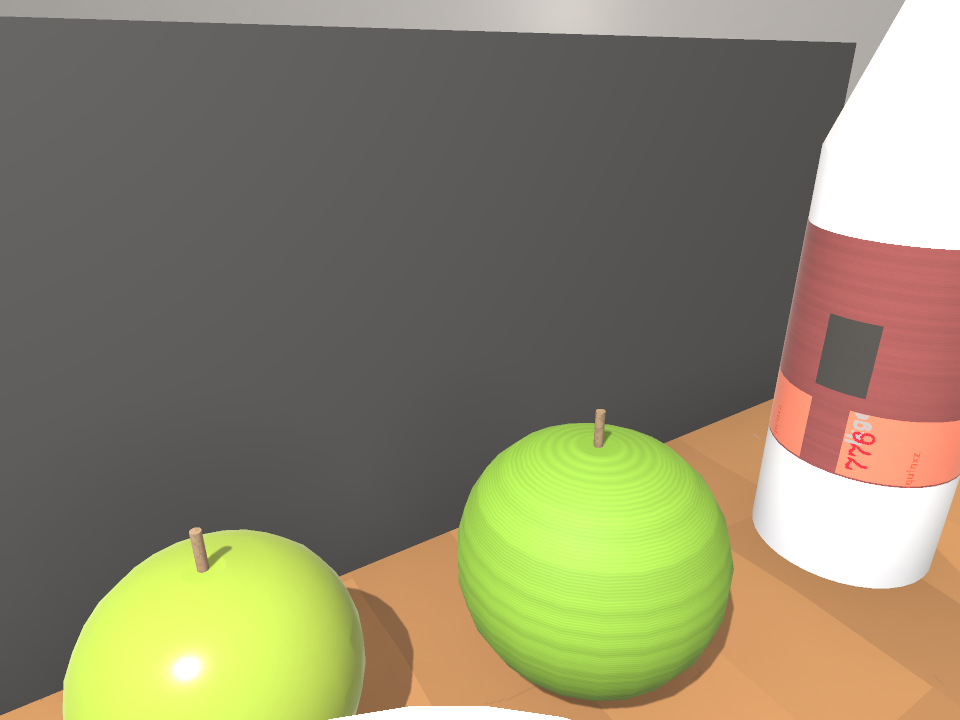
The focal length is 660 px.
Input: What is the true 3D distance from the point at (191, 497) to the point at (826, 33)? (in cm) Digits only.
Output: 268.4
Input: What is the true 3D distance from the point at (44, 697) to the point at (370, 602)? (in cm) Digits only.
Output: 9.3
Input: What is the true 3D distance from the point at (520, 309) to the point at (603, 310)? (in cm) Digits only.
Output: 4.1
